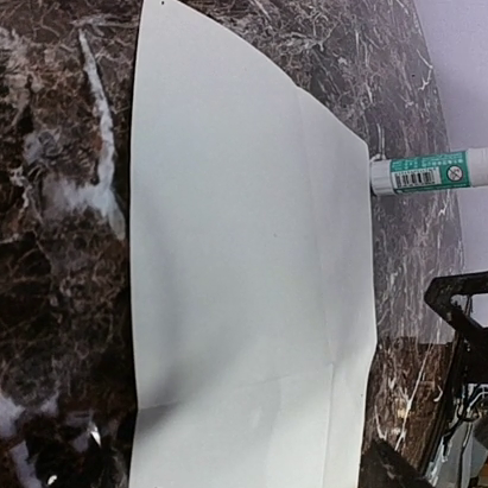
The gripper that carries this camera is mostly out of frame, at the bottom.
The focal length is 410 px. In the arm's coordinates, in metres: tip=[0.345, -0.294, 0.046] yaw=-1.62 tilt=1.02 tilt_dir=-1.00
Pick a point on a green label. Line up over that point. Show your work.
Green label: pixel (443, 170)
Spot straight below the gripper: (164, 438)
Gap right in the image ≈ 0.172 m
Gap up in the image ≈ 0.112 m
Image right, in the arm's axes = (cos(yaw), sin(yaw)) = (cos(-1.62), sin(-1.62)) = (-0.049, -0.999)
Image up, in the arm's axes = (-sin(yaw), cos(yaw)) = (0.999, -0.049)
Move = gap right × image right + gap up × image up = 0.172 × (-0.049, -0.999) + 0.112 × (0.999, -0.049) = (0.103, -0.177) m
New position = tip + move = (0.345, -0.294) + (0.103, -0.177) = (0.448, -0.471) m
Length of the move = √(0.103² + (-0.177)²) = 0.205 m
Lined up before the move (within 0.02 m)? 0.205 ≥ 0.02, so no
